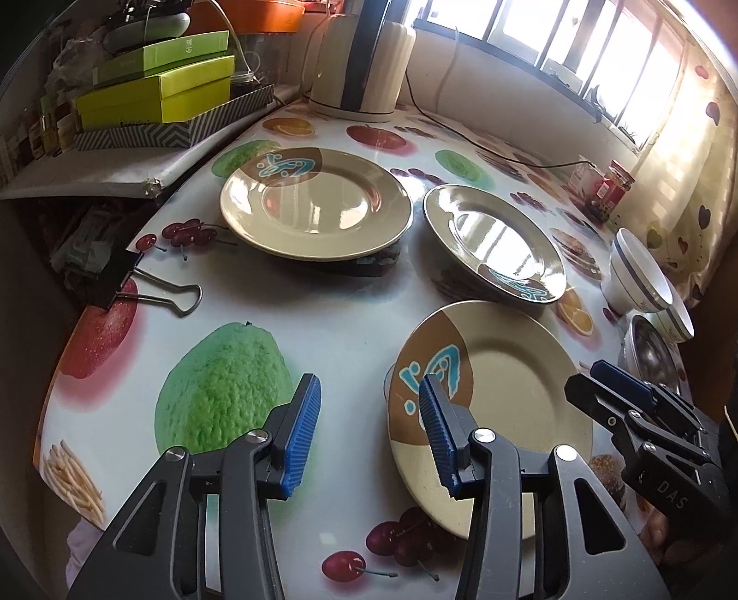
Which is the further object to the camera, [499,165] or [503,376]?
[499,165]

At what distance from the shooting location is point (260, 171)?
0.673 feet

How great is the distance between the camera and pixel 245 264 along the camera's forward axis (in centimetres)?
16.8

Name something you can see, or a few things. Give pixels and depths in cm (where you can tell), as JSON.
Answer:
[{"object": "fruit-print table", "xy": [332, 314], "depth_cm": 16.2}, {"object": "binder clip", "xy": [138, 286], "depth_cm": 14.0}, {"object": "steel bowl", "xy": [651, 355]}]

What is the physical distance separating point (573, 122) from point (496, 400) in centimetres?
73.6

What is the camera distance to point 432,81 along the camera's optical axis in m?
0.464

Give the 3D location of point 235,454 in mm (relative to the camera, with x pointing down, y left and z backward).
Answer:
(42, 38, -67)

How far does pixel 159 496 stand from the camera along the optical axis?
0.048 meters

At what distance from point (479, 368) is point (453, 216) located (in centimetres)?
13.8

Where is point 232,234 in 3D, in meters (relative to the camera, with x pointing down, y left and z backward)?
(-0.053, 0.096, -0.181)

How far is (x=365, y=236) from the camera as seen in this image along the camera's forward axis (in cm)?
18.9

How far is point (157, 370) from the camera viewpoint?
0.387 ft

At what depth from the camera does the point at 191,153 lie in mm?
246

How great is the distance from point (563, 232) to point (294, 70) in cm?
63.8

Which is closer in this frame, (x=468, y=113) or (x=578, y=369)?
(x=578, y=369)

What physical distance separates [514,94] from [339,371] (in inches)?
27.51

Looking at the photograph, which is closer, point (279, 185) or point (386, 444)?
point (386, 444)

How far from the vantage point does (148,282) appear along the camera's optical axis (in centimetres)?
14.4
